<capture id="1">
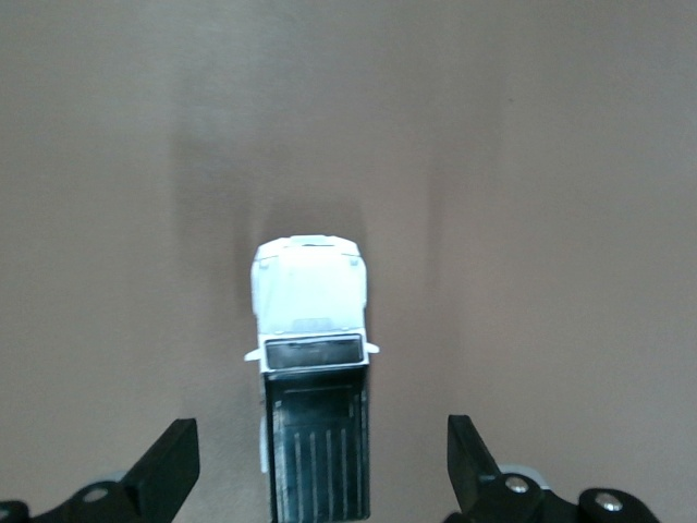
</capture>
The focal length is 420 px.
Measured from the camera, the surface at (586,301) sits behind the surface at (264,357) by 7 cm.
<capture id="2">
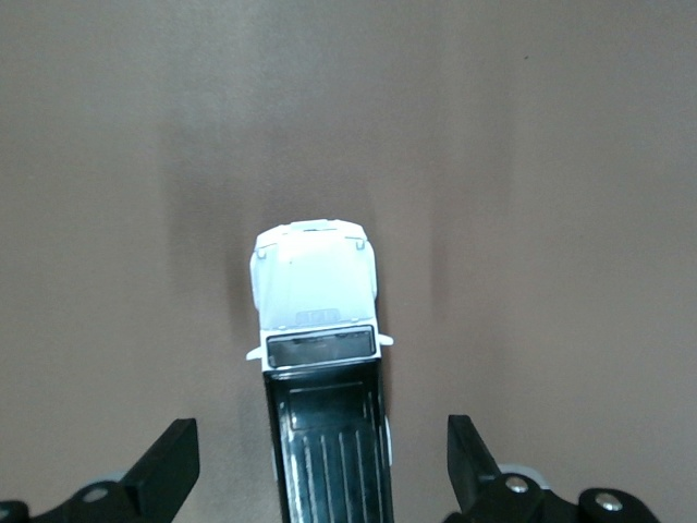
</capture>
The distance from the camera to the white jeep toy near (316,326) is 17 cm.
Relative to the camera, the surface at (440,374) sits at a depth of 21 cm.
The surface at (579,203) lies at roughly 21 cm from the camera.
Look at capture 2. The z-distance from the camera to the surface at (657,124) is 21 cm.
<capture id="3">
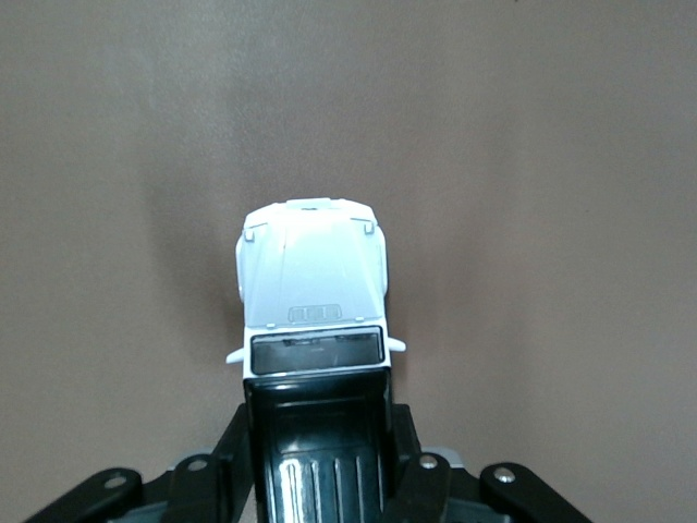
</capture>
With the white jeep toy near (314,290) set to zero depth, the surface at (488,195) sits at 4 cm.
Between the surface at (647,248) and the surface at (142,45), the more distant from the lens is the surface at (647,248).
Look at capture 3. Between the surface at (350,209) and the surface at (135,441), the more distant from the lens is the surface at (135,441).
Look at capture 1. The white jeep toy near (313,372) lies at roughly 17 cm from the camera.
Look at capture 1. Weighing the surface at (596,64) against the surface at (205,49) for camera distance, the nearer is the surface at (205,49).
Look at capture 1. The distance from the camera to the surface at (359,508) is 18 cm.
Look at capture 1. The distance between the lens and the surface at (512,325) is 24 cm.
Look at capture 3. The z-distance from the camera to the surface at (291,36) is 16 cm.
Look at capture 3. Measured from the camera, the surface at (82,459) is 17 cm away.
